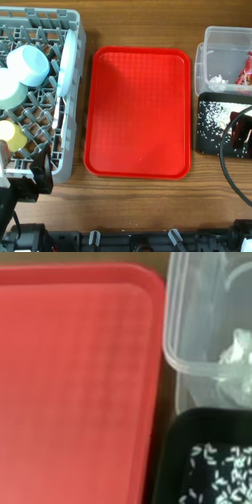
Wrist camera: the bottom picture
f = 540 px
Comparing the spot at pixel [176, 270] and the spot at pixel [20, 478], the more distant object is the spot at pixel [20, 478].
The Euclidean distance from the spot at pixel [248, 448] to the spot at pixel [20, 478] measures 178 mm.
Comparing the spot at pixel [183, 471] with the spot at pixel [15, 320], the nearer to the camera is the spot at pixel [183, 471].
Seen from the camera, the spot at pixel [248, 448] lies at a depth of 391 mm.
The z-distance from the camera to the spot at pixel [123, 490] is 400 mm.
